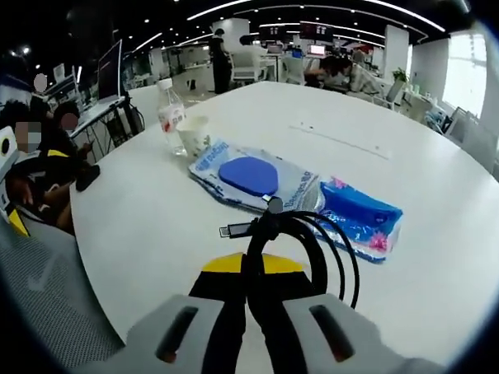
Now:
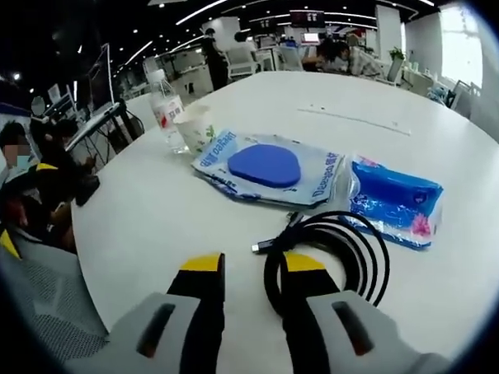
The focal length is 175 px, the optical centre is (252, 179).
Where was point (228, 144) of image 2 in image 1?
[220, 153]
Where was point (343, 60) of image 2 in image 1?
[345, 76]
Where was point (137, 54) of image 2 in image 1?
[144, 44]
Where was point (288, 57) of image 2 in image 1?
[291, 66]
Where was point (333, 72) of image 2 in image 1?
[333, 87]
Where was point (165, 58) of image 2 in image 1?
[171, 51]
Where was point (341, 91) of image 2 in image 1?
[334, 110]
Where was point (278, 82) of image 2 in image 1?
[275, 95]
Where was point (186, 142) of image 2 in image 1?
[185, 146]
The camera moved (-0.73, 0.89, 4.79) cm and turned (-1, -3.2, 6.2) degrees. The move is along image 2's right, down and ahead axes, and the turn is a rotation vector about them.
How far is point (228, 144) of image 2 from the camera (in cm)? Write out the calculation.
Same point in image 1: (220, 153)
Lens distortion: small
Corrected for the turn = (220, 153) rotated by (1, 3.2, -6.2) degrees = (227, 153)
Shift in y = 153 - 144 = 9 px, too small to triangulate
Depth: about 30.3 cm
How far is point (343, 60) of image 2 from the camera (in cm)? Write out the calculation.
Same point in image 1: (345, 76)
Lens distortion: too large to triangulate
Depth: about 160.0 cm
